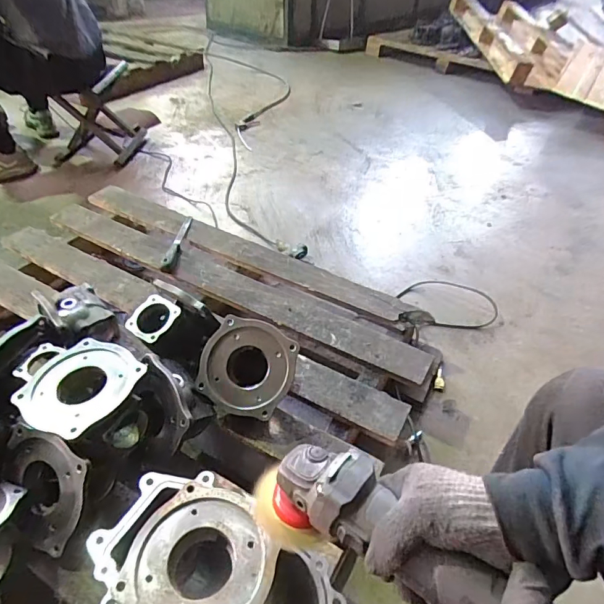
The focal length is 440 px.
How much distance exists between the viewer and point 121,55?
215.4cm

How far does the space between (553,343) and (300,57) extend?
2.098 meters

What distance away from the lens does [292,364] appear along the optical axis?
29.41 inches

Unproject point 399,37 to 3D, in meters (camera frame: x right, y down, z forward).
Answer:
(0.510, -1.387, 2.325)

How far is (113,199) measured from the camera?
50.31 inches

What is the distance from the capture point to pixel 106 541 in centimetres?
50.2

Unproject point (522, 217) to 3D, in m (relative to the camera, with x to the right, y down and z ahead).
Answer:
(0.714, -0.275, 1.438)

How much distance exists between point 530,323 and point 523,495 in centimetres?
87.7

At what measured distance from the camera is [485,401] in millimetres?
953

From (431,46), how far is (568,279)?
4.889 feet

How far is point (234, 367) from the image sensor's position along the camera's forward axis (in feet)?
2.492

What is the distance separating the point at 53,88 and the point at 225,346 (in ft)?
4.876

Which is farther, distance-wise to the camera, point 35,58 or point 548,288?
point 35,58

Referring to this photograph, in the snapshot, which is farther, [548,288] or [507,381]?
[548,288]

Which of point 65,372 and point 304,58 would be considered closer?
point 65,372

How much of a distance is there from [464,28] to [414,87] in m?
0.322

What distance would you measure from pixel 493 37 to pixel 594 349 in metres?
1.417

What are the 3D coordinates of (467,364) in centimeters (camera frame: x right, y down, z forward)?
(38.2, 14.5, 102.4)

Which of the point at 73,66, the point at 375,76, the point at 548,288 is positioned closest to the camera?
the point at 548,288

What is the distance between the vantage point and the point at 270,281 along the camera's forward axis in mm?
1075

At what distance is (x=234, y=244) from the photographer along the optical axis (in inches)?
45.23

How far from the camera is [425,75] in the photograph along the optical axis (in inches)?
88.00

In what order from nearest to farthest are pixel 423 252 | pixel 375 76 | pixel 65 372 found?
1. pixel 65 372
2. pixel 423 252
3. pixel 375 76
